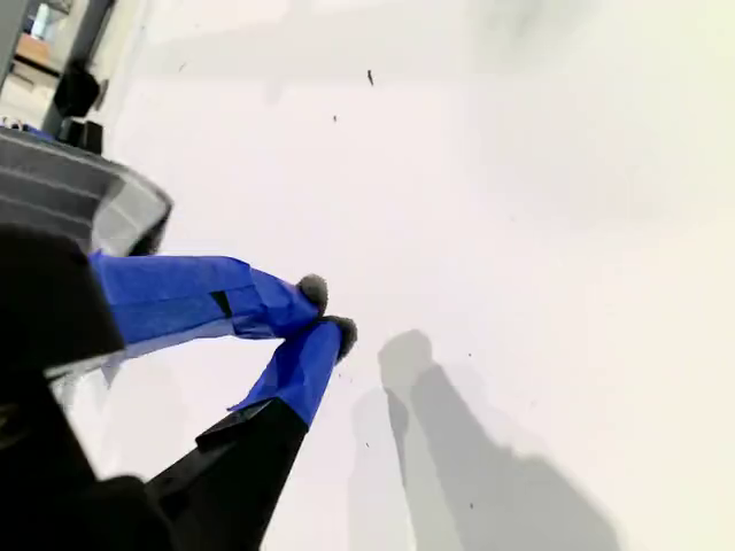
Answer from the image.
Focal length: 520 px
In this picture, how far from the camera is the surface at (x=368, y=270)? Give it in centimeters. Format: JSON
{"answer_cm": 17.6}
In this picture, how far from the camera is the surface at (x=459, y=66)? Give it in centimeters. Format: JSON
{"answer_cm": 16.7}
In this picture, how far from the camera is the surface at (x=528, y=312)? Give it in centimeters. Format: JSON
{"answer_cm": 12.8}
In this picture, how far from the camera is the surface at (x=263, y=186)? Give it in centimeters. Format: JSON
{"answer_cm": 24.4}
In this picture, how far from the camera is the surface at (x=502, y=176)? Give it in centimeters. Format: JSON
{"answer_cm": 14.4}
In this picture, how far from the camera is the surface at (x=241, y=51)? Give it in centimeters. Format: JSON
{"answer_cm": 30.7}
